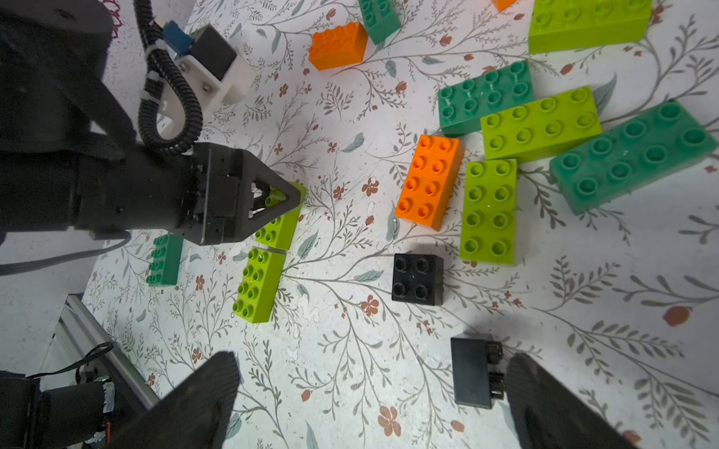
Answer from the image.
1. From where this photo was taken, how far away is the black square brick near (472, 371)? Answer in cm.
About 15.4 centimeters from the camera.
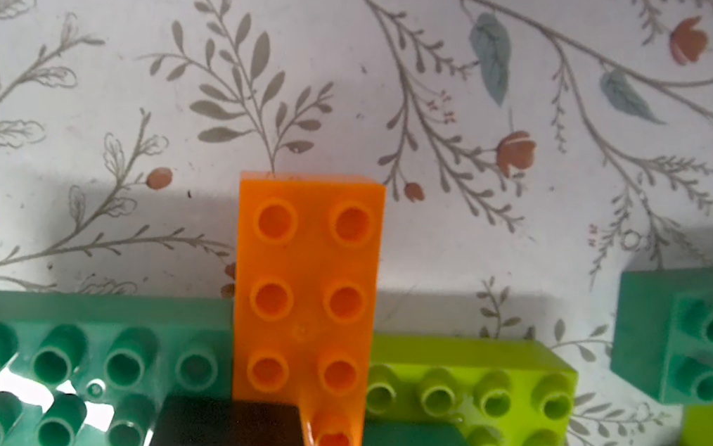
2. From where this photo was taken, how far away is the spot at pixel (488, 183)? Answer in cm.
About 15.6 centimeters from the camera.
